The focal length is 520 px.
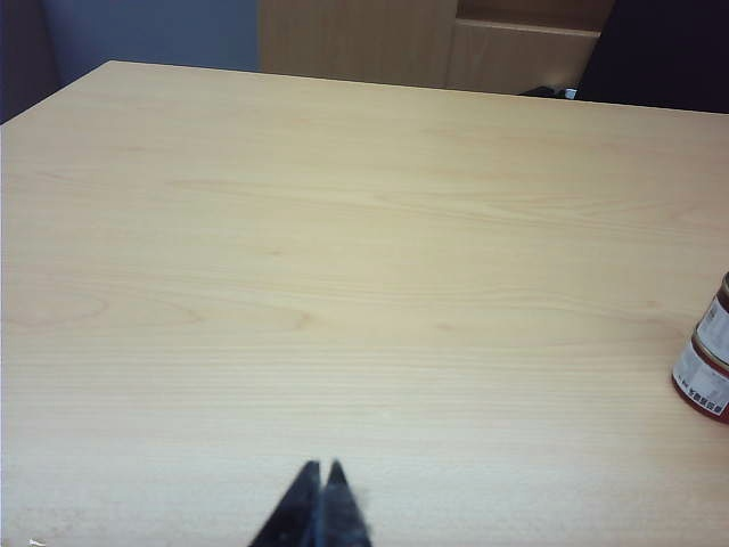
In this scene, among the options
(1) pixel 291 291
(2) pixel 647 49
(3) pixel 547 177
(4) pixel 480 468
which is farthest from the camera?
(2) pixel 647 49

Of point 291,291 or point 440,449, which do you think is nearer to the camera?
point 440,449

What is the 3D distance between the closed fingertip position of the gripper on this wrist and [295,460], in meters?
0.171

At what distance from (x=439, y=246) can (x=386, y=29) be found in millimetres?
1164

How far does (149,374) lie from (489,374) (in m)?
0.198

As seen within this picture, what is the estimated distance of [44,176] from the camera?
18.77 inches

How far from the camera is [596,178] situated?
1.955 ft

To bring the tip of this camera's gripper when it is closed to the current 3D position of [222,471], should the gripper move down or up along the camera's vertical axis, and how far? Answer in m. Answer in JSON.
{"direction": "down", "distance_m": 0.055}

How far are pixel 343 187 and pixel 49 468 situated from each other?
0.349 meters

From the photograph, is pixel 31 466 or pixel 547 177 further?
pixel 547 177

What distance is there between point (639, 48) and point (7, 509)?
1.553 metres

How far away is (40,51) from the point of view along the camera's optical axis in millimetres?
1645

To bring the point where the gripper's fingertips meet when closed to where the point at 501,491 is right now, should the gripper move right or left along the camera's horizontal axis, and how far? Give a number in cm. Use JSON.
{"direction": "right", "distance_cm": 7.1}

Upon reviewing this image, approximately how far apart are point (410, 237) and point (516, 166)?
228 millimetres

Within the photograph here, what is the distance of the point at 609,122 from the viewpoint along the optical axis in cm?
78.3

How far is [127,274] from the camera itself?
1.203ft

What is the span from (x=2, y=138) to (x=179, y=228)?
10.93 inches

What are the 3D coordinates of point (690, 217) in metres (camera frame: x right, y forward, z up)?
(0.323, 0.531, 0.059)

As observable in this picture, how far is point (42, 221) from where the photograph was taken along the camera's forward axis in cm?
41.3

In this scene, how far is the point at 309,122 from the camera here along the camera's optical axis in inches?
26.29

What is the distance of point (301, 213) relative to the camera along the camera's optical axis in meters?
0.464

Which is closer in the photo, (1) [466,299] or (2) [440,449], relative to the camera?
(2) [440,449]

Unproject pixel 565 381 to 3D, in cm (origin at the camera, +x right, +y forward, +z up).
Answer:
(11.7, 31.8, -6.5)

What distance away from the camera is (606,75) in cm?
141.0

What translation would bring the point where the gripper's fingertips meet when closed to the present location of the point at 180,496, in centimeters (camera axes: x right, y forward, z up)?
(-7.8, 14.0, -6.2)

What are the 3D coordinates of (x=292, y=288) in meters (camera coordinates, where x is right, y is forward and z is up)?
(-0.059, 0.370, -0.010)

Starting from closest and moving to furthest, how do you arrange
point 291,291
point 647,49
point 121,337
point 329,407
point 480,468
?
point 480,468 < point 329,407 < point 121,337 < point 291,291 < point 647,49
